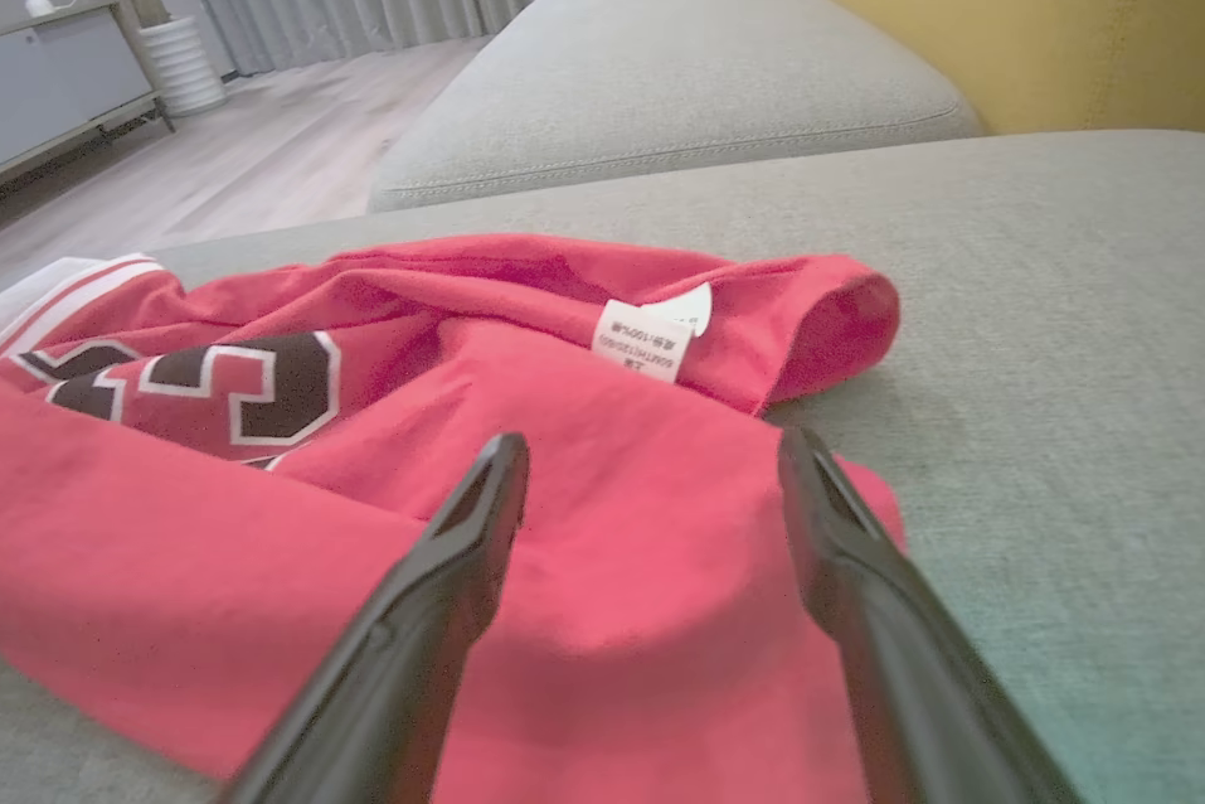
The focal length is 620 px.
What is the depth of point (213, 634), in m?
0.121
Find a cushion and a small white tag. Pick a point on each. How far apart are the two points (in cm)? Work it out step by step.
Cushion: pixel (679, 62), depth: about 59.0 cm
Small white tag: pixel (640, 339), depth: about 16.5 cm
Difference in the image plane: about 31.0 cm
Depth difference = 59.0 - 16.5 = 42.5 cm
Distance = sqrt(difference in the image plane^2 + depth difference^2) = sqrt(31.0^2 + 42.5^2) = 52.6 cm
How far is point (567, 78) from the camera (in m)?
0.602
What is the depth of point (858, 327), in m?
0.166
